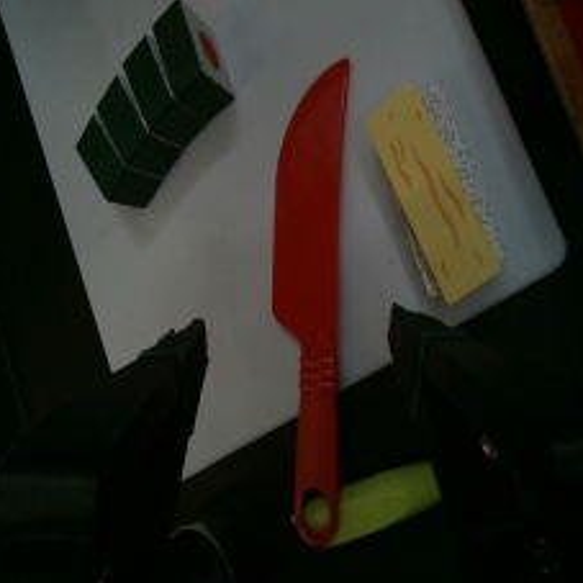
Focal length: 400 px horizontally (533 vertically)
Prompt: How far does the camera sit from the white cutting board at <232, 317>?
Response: Roughly 9.4 inches from the viewpoint.

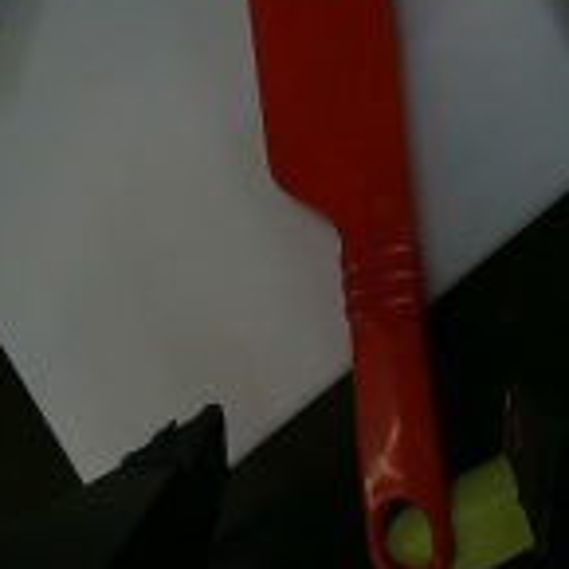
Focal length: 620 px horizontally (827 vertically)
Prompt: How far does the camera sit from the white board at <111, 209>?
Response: Roughly 7.8 inches from the viewpoint.

